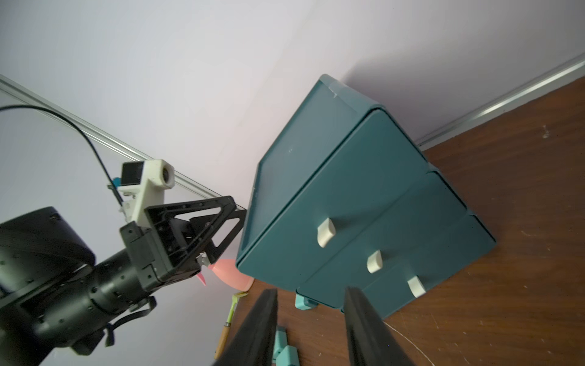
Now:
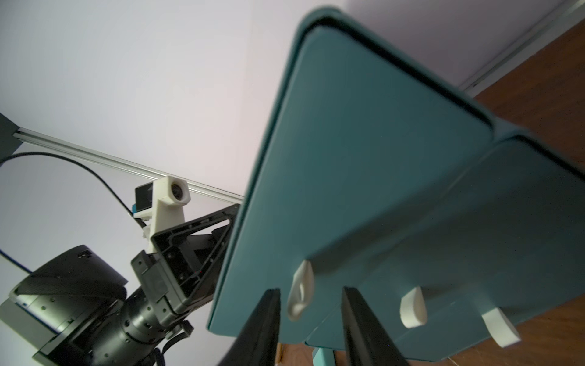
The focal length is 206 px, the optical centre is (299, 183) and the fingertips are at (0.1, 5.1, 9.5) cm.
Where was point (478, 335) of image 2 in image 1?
[407, 296]
